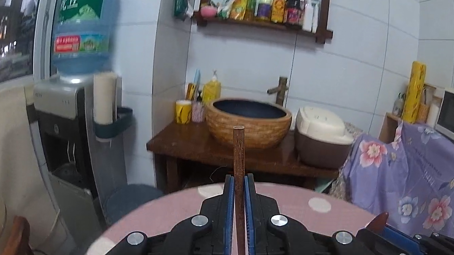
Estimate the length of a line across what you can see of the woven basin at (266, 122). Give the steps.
Actual size ≈ 35.0 cm
Edges: (205, 117), (288, 130)
Apparent size = sqrt((288 - 205)^2 + (130 - 117)^2) = 84 px
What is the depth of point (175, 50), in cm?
93.4
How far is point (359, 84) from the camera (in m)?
1.081
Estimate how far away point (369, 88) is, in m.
1.081
